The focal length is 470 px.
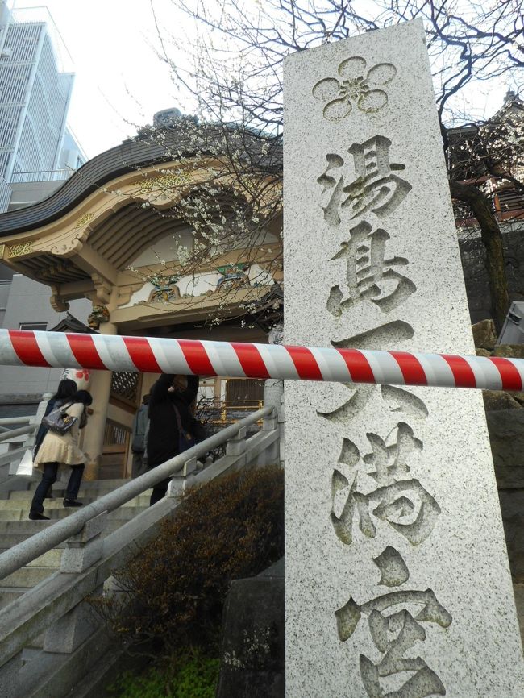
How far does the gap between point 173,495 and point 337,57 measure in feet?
13.1

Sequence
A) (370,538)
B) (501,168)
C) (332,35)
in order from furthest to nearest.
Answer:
1. (501,168)
2. (332,35)
3. (370,538)

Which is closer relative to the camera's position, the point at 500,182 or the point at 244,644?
the point at 244,644

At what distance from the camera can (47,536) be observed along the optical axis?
3078 mm

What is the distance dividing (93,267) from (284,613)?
7.62 m

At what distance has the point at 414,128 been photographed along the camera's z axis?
127 inches

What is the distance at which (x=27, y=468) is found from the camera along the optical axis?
22.5 feet

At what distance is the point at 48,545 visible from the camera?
3.09 meters

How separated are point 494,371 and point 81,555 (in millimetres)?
2951

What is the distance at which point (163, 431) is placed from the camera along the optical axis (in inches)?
193

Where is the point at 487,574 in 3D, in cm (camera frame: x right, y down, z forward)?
(106, 106, 223)

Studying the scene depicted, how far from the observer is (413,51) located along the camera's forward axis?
341 cm

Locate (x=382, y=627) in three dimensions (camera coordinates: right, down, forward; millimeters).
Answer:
(567, 1310, 2221)

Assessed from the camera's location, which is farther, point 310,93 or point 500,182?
point 500,182

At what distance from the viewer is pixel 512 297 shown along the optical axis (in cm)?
762

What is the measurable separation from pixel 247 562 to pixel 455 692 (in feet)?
5.60

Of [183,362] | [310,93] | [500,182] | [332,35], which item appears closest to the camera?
[183,362]

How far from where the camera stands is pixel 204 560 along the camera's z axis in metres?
3.29

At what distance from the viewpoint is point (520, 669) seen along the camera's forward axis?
2.08 metres

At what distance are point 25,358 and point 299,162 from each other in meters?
2.59

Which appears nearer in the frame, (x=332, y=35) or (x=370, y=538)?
(x=370, y=538)

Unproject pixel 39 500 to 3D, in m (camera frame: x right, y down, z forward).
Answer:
(-2.39, 1.62, 5.06)

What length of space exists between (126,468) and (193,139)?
6.50m
